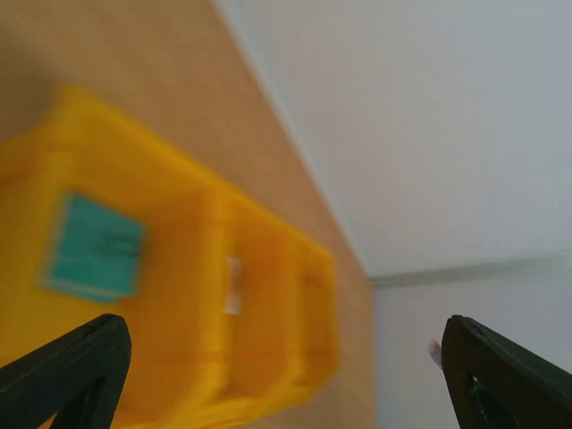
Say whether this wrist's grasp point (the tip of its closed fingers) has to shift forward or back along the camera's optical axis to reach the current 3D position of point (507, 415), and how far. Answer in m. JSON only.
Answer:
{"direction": "back", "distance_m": 0.018}

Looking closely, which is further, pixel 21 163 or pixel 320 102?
pixel 320 102

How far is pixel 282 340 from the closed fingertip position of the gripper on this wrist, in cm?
23.1

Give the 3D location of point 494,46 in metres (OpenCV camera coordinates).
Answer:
(0.308, -0.240, 0.504)

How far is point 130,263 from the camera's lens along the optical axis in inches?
9.92

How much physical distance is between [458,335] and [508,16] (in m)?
0.556

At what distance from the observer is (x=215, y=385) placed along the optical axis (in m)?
0.216

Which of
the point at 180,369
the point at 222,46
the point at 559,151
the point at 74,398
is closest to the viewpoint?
the point at 74,398

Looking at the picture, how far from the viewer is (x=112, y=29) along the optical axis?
0.311 metres

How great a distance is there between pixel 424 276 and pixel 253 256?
75.4cm

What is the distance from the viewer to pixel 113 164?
0.682 ft

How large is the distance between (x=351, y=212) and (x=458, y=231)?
26.1 cm

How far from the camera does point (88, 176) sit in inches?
8.37

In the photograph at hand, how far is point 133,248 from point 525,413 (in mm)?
248

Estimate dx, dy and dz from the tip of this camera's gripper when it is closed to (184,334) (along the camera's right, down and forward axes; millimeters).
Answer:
(-62, 42, 120)

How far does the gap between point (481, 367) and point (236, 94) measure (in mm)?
493

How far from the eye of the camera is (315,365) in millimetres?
408

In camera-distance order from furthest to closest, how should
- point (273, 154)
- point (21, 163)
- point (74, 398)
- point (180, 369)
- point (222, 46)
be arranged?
point (273, 154) → point (222, 46) → point (180, 369) → point (21, 163) → point (74, 398)

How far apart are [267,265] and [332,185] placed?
448mm

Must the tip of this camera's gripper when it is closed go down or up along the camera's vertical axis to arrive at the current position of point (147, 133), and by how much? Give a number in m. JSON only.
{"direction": "up", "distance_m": 0.081}

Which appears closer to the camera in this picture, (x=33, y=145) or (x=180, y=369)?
(x=33, y=145)

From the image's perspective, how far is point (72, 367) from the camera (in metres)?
0.071

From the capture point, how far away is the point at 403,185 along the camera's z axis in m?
0.737

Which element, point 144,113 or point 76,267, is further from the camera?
point 144,113

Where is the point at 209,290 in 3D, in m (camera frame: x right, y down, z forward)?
(-0.048, 0.052, 0.230)

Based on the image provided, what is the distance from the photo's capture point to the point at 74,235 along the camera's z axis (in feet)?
0.711

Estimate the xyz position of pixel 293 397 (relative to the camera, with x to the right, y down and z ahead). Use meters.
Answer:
(0.012, 0.206, 0.386)
